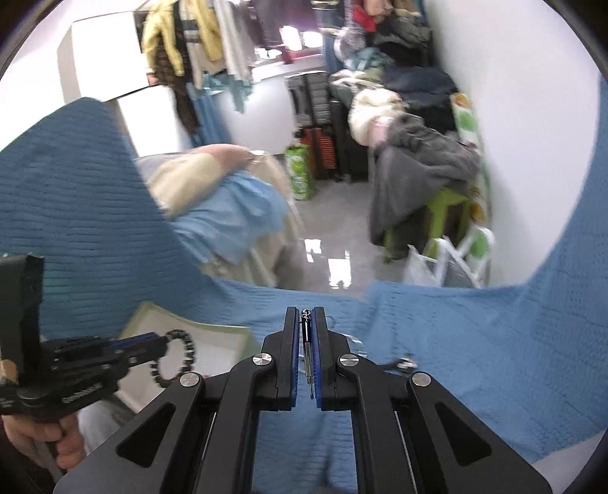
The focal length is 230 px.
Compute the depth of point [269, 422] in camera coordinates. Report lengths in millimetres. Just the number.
270
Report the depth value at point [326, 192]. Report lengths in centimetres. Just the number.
158.8
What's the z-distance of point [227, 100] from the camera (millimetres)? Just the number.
1906
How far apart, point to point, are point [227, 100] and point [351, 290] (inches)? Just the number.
85.7
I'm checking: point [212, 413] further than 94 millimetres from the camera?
no
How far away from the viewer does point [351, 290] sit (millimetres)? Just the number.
944
